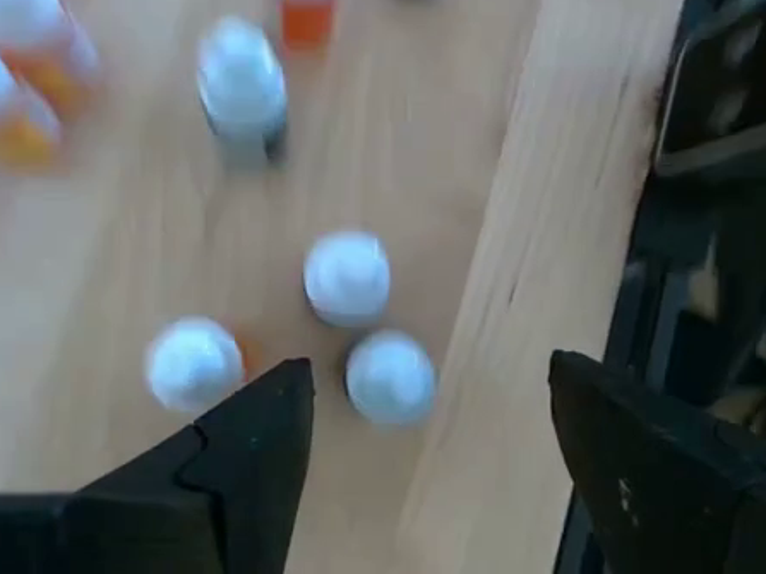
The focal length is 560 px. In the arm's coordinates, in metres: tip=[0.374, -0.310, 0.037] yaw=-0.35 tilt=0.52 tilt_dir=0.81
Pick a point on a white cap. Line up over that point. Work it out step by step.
White cap: at (347, 268)
Where the gripper would land: (410, 366)
Error right in the picture ≈ -0.017 m
Error up in the picture ≈ 0.019 m
Picture right, in the arm's axes = (cos(yaw), sin(yaw)) = (cos(-0.35), sin(-0.35)) = (0.939, -0.343)
Picture up, in the arm's axes = (-sin(yaw), cos(yaw)) = (0.343, 0.939)
Move = error right × picture right + error up × picture up = -0.017 × (0.939, -0.343) + 0.019 × (0.343, 0.939) = (-0.009, 0.024) m
New position = tip + move = (0.374, -0.310) + (-0.009, 0.024) = (0.365, -0.286) m
Distance to move = √((-0.009)² + 0.024²) = 0.026 m
Lined up already (within 0.02 m)? 0.026 ≥ 0.02, so no
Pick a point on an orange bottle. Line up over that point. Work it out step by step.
Orange bottle: at (312, 11)
Where the gripper would land: (410, 366)
Error right in the picture ≈ -0.021 m
Error up in the picture ≈ 0.087 m
Picture right, in the arm's axes = (cos(yaw), sin(yaw)) = (cos(-0.35), sin(-0.35)) = (0.939, -0.343)
Picture up, in the arm's axes = (-sin(yaw), cos(yaw)) = (0.343, 0.939)
Move = error right × picture right + error up × picture up = -0.021 × (0.939, -0.343) + 0.087 × (0.343, 0.939) = (0.010, 0.089) m
New position = tip + move = (0.374, -0.310) + (0.010, 0.089) = (0.384, -0.221) m
Distance to move = √(0.010² + 0.089²) = 0.090 m
Lined up already (within 0.02 m)? 0.090 ≥ 0.02, so no
